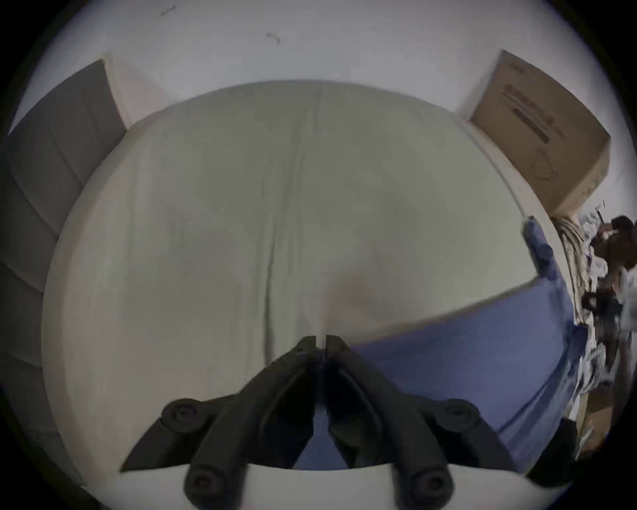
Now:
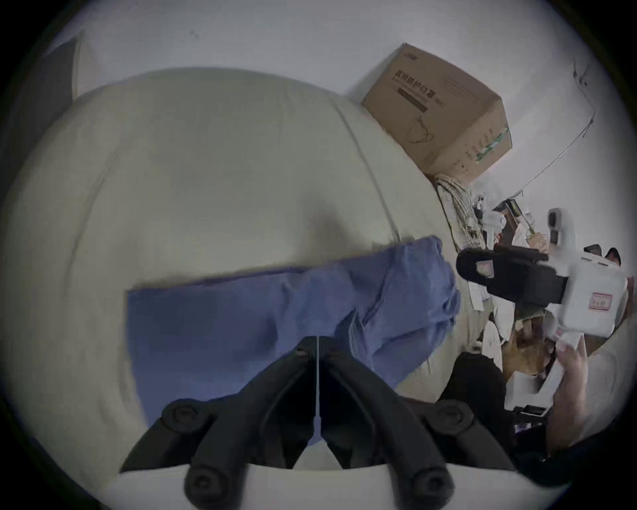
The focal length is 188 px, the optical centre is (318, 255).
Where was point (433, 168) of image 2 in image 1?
[558, 211]
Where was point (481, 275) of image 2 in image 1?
moved
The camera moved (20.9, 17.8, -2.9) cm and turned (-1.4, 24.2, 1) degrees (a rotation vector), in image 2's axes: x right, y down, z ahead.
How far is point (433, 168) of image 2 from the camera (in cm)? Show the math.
Match in image 1: (558, 211)
Lens distortion: too large to triangulate
Depth by eye ≈ 63.6 cm
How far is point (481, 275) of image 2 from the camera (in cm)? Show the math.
Match in image 1: it moved, so can't triangulate
Depth by eye ≈ 15.0 cm
